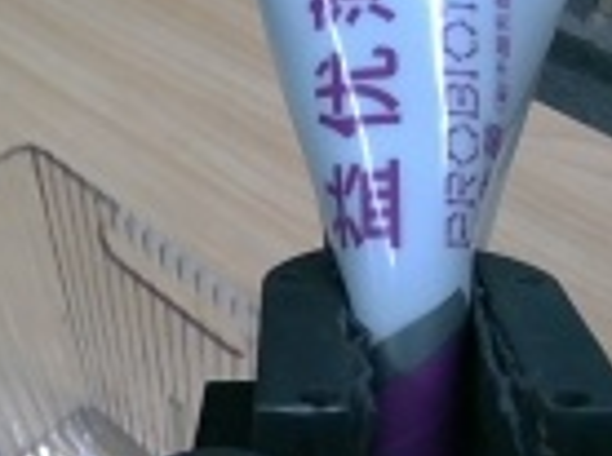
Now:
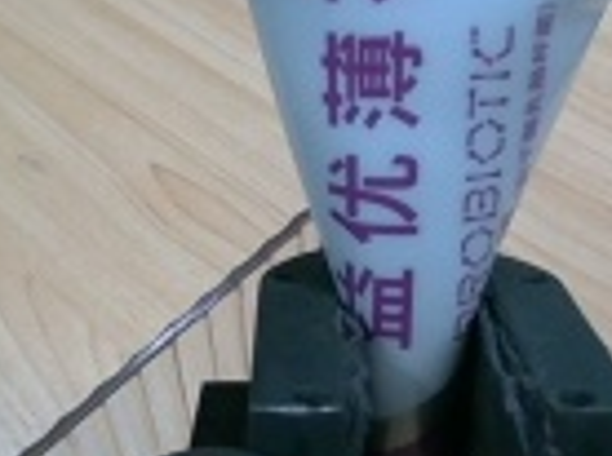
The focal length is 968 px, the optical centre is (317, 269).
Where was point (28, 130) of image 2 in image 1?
out of view
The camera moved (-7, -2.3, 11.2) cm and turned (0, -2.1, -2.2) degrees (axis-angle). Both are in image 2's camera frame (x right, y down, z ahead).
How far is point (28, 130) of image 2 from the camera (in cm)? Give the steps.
In image 1: out of view, so can't triangulate
Depth by eye ≈ 31.7 cm
